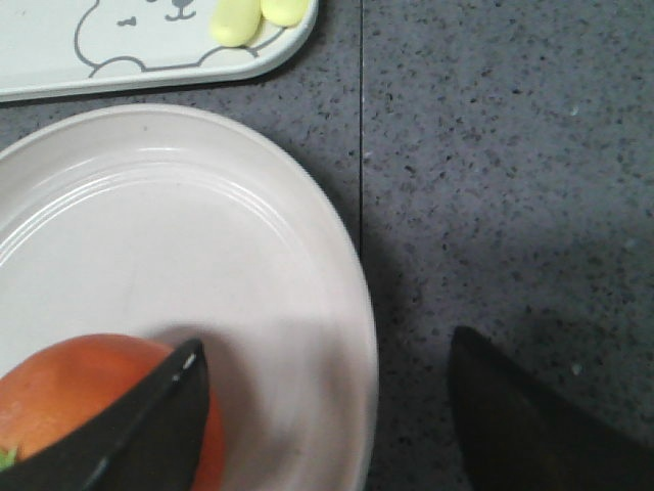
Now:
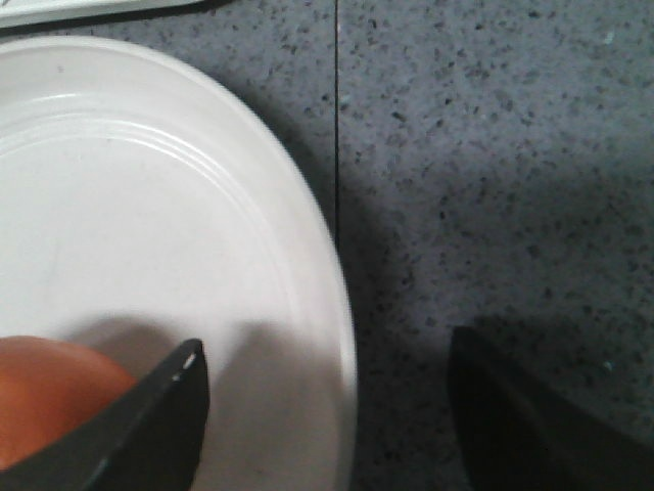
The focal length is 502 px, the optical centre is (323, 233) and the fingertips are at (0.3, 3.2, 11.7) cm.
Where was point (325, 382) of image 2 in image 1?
[352, 375]
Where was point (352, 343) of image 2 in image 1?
[373, 342]
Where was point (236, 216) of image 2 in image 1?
[280, 245]
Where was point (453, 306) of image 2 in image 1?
[453, 319]
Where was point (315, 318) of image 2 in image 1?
[343, 325]
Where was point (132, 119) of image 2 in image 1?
[198, 168]
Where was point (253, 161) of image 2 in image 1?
[298, 201]
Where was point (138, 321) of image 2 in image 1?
[200, 328]
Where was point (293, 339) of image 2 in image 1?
[325, 342]
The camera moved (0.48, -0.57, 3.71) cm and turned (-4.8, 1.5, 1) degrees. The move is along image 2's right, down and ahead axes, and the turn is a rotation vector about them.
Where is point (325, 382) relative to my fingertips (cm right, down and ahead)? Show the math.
Match in image 1: (352, 375)
Lens distortion: small
Without the rotation = (352, 375) rotated by (4.8, -1.5, -1) degrees = (340, 330)
Parallax in y = 330 − 382 = -52 px
Pixels from centre = 330 − 233 = 97 px
Depth = (focal length × move down − pixels from centre × move ahead) / parallax = (502 × (-0.57) − 97 × 3.71) / (-52) = (-286.14 − 359.87) / (-52) = -646.01 / (-52) = 12.4 cm
Right of the camera = (x − centre x) × depth / focal length = (325 − 323) × 12.4 / 502 = 0.0 cm
Down from the camera = (y − centre y) × depth / focal length = (382 − 233) × 12.4 / 502 = 3.7 cm
Offset = (right, down, depth) − fingertips = (0.0, 3.7, 12.4) − (0.3, 3.2, 11.7) = (-0.3, 0.5, 0.7) cm
If I closed now, would that point be between the fingertips? maybe
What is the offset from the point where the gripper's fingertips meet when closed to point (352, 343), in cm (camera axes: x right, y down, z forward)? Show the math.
Match in image 1: (373, 342)
Lens distortion: small
Without the rotation = (373, 342) rotated by (4.8, -1.5, -1) degrees = (361, 298)
Parallax in y = 298 − 343 = -45 px
Pixels from centre = 298 − 233 = 65 px
Depth = (focal length × move down − pixels from centre × move ahead) / parallax = (502 × (-0.57) − 65 × 3.71) / (-45) = (-286.14 − 241.15) / (-45) = -527.29 / (-45) = 11.7 cm
Right of the camera = (x − centre x) × depth / focal length = (352 − 323) × 11.7 / 502 = 0.7 cm
Down from the camera = (y − centre y) × depth / focal length = (343 − 233) × 11.7 / 502 = 2.6 cm
Offset = (right, down, depth) − fingertips = (0.7, 2.6, 11.7) − (0.3, 3.2, 11.7) = (0.4, -0.6, 0.0) cm
If I closed now, would that point be between the fingertips? yes
